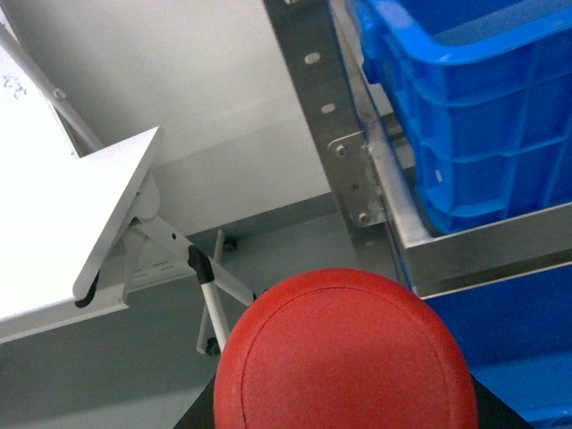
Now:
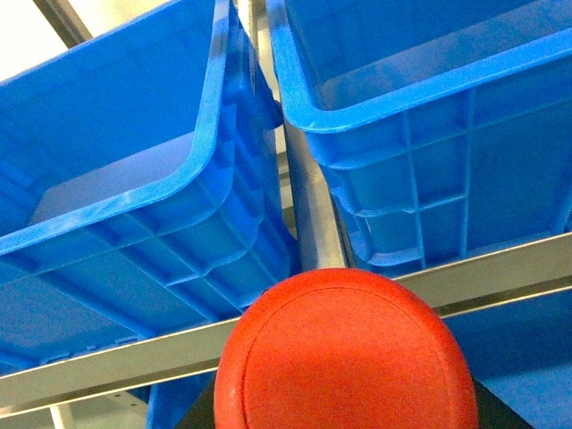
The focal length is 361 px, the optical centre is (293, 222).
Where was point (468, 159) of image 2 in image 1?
out of view
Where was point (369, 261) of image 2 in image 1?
[450, 212]
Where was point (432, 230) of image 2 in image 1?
[520, 178]
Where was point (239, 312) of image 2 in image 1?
hidden
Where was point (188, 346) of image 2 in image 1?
hidden
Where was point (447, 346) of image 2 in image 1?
on the gripper
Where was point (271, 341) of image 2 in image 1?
moved
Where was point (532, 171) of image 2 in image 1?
out of view
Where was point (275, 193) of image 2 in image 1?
hidden
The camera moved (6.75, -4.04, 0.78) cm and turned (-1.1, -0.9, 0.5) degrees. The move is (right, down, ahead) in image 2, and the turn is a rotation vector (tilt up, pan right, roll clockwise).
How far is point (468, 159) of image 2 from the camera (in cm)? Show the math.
Match in image 1: out of view, so can't triangulate
Depth ≈ 18.0 cm
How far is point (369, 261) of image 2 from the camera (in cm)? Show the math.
Match in image 1: (450, 212)
Lens distortion: small
Corrected for the turn = (450, 212) rotated by (1.1, 0.9, -0.5) degrees = (457, 204)
Shift in x = 457 - 369 = 88 px
Pixels from centre = 457 - 293 = 164 px
Depth = (focal length × move right - pixels from centre × move ahead) / shift = (361 × 6.75 - 164 × 0.78) / 88 = (2436.75 - 127.92) / 88 = 2308.83 / 88 = 26.2 cm
